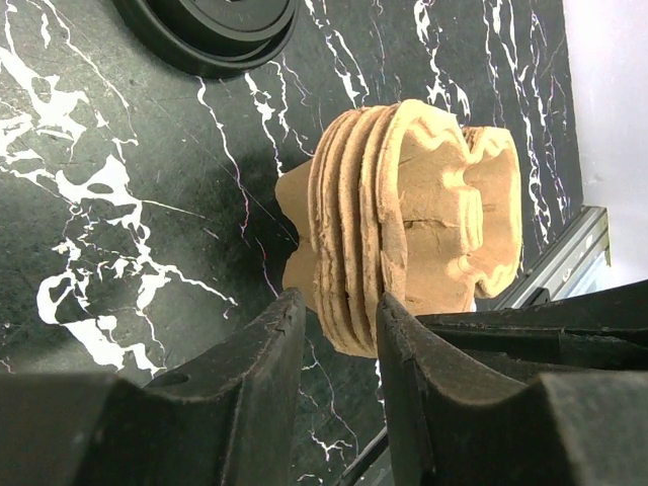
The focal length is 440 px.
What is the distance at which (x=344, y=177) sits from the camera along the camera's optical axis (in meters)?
0.155

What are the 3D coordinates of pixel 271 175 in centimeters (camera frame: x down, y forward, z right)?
(-3.8, 24.7, -2.9)

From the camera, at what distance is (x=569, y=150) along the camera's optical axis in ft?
1.634

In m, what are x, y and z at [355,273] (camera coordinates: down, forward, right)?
(0.011, 0.158, 0.012)

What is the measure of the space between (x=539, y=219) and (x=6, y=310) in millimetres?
465

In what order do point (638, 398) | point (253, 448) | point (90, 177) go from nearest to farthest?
point (638, 398) < point (253, 448) < point (90, 177)

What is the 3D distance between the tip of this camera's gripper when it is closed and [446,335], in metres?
0.040

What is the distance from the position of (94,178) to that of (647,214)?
24.36 inches

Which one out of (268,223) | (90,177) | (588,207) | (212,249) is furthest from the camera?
(588,207)

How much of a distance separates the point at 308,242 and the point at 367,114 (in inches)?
2.42

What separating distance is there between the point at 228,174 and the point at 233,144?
0.016 meters

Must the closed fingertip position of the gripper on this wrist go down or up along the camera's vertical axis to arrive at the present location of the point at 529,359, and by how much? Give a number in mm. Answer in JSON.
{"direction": "down", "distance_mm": 18}

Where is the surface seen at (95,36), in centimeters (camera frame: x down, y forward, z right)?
(-8.6, 18.7, -9.5)

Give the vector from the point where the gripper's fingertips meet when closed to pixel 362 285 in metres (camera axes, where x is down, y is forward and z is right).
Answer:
(-0.004, 0.008, 0.009)

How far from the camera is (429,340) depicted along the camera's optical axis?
0.096 m

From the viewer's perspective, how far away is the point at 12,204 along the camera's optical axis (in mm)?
175

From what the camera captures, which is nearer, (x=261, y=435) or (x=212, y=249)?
(x=261, y=435)

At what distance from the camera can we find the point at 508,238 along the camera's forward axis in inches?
10.41

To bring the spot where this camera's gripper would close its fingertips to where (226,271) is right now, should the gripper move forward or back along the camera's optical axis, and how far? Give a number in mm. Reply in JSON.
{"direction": "forward", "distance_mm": 86}

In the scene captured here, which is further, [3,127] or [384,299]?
[3,127]

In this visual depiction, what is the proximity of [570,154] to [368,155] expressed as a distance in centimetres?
45.2

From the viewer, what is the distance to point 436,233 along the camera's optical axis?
22.1 cm

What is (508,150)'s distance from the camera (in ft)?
0.899

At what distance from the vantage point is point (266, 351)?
9.0cm

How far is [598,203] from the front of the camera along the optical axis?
0.574 m

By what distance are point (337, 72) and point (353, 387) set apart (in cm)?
21.0

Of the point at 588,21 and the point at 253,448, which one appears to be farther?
the point at 588,21
